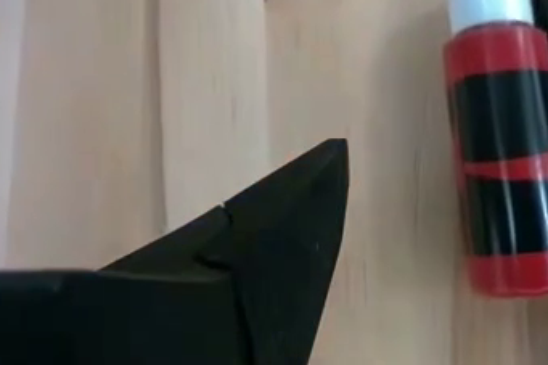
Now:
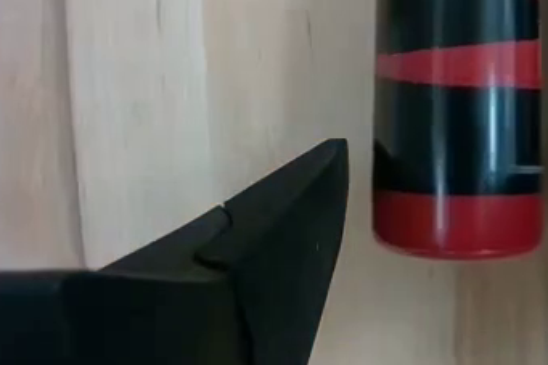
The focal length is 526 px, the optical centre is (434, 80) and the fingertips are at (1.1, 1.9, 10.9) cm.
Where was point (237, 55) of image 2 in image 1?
[294, 146]
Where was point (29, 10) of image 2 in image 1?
[132, 105]
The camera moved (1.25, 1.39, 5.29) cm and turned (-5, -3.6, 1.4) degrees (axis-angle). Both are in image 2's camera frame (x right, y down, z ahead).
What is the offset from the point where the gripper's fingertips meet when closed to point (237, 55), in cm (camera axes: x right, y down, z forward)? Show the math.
Same point in image 1: (294, 146)
Lens distortion: small
Corrected for the turn = (294, 146) rotated by (5, 3.6, -1.4) degrees = (331, 102)
Shift in x = 331 − 237 = 94 px
Pixels from centre = 331 − 434 = -103 px
Depth = (focal length × move right − pixels from centre × move ahead) ÷ shift = (526 × 1.25 − (-103) × 5.29) ÷ 94 = (657.5 − (-544.87)) ÷ 94 = 1202.37 ÷ 94 = 12.8 cm
Right of the camera = (x − centre x) × depth ÷ focal length = (237 − 434) × 12.8 ÷ 526 = -4.8 cm
Down from the camera = (y − centre y) × depth ÷ focal length = (55 − 80) × 12.8 ÷ 526 = -0.6 cm
From the fingertips = (right, down, depth) − fingertips = (-4.8, -0.6, 12.8) − (1.1, 1.9, 10.9) = (-5.9, -2.5, 1.9) cm
Between the fingers? no
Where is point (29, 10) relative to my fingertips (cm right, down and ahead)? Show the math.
Same point in image 1: (132, 105)
Lens distortion: small
Corrected for the turn = (132, 105) rotated by (5, 3.6, -1.4) degrees = (175, 66)
Shift in x = 175 − 29 = 146 px
Pixels from centre = 175 − 434 = -259 px
Depth = (focal length × move right − pixels from centre × move ahead) ÷ shift = (526 × 1.25 − (-259) × 5.29) ÷ 146 = (657.5 − (-1370.11)) ÷ 146 = 2027.61 ÷ 146 = 13.9 cm
Right of the camera ≈ -10.9 cm
Down from the camera ≈ -1.9 cm
From the fingertips = (right, down, depth) − fingertips = (-10.9, -1.9, 13.9) − (1.1, 1.9, 10.9) = (-12.0, -3.8, 3.0) cm
Between the fingers? no
